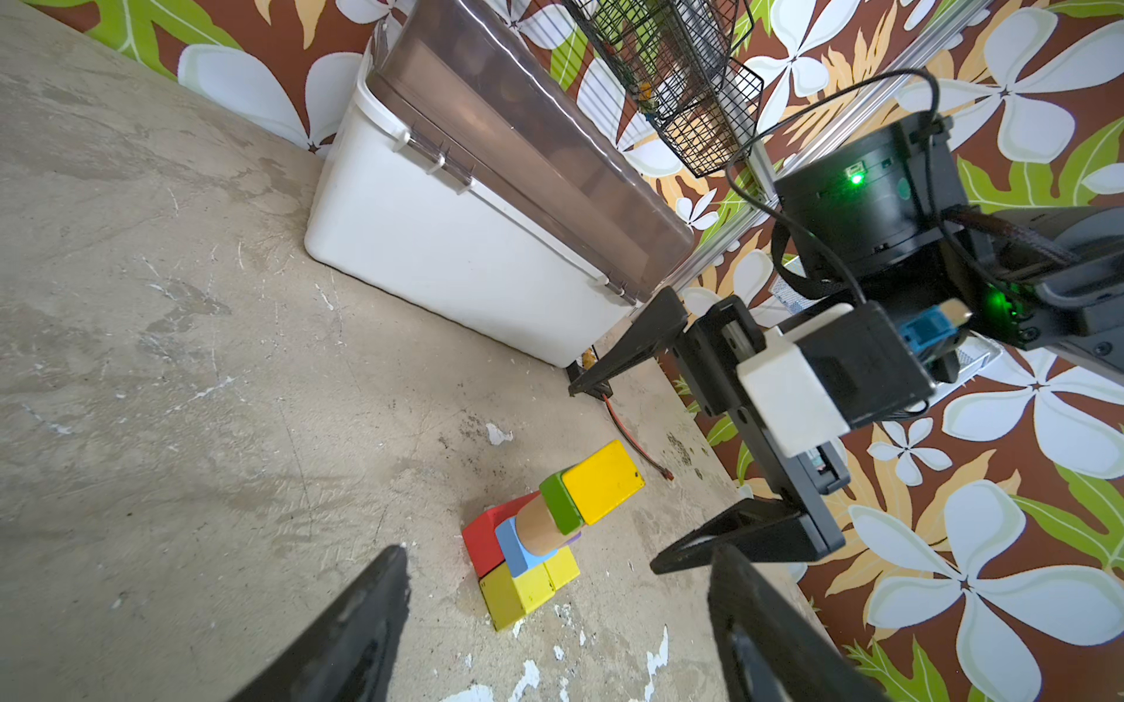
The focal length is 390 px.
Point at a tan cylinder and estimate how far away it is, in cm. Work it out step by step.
Pixel: (540, 537)
Edge pixels: (521, 509), (558, 547)
Span in the image = √((558 − 521)² + (547 − 509)²) = 53 px
Physical span ≈ 3.0 cm
Depth = focal length × physical span ÷ span in the image = 390 × 3.0 ÷ 53 = 22.1 cm
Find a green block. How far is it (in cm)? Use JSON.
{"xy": [559, 503], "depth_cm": 22.2}
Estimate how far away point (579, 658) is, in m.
0.268
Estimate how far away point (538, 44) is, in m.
0.475
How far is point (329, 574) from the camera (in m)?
0.198
